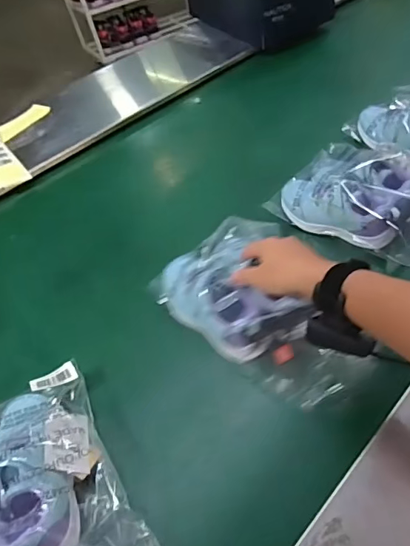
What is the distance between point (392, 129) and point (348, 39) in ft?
1.699

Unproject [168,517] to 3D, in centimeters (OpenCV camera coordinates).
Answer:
(-3.3, 25.4, 46.6)

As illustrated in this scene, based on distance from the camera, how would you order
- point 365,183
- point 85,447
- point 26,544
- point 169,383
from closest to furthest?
point 26,544 < point 85,447 < point 169,383 < point 365,183

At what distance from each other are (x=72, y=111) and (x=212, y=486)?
0.856 metres

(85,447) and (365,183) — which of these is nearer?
(85,447)

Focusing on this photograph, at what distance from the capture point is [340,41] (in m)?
1.148

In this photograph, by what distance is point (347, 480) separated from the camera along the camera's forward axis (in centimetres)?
41.9

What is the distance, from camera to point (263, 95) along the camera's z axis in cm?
118.0

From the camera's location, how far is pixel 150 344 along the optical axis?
62.6cm

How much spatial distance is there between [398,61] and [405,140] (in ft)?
1.548

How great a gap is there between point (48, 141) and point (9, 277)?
1.098 feet

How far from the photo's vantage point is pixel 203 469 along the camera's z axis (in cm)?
50.0

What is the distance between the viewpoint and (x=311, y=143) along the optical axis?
1236mm

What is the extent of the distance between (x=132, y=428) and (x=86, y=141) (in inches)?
24.23

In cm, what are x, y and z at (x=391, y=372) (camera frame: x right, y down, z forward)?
(20.8, 11.1, 46.4)

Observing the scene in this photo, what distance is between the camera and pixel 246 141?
119.6 cm

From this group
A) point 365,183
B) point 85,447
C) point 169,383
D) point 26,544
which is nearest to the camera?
point 26,544

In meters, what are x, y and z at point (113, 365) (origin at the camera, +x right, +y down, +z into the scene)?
(-0.110, 0.123, 0.605)

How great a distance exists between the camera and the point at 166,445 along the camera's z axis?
0.531 m

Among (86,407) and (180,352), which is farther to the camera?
(180,352)

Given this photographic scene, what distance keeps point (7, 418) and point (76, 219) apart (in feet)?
1.292

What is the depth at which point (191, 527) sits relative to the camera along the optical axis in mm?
455
